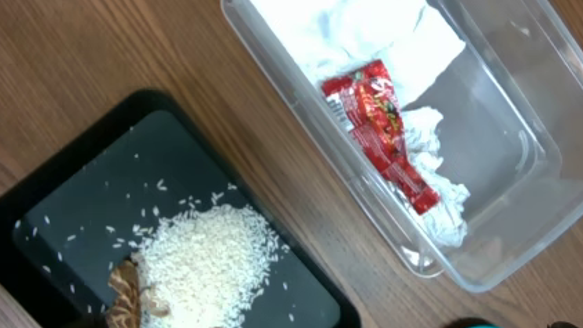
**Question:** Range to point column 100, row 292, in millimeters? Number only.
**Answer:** 387

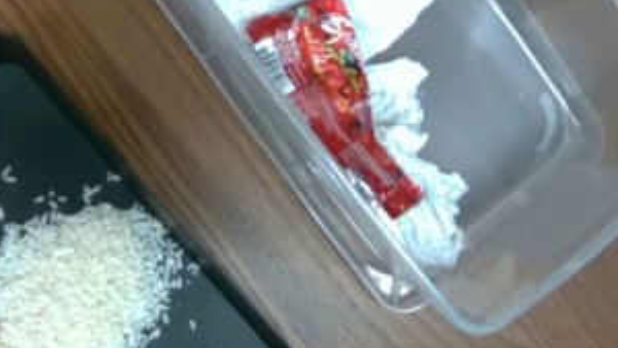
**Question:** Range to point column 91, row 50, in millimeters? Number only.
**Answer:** 387

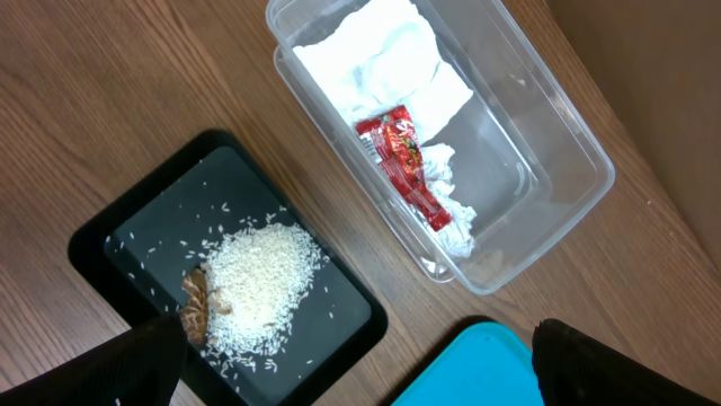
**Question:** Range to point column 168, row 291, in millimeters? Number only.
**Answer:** 375

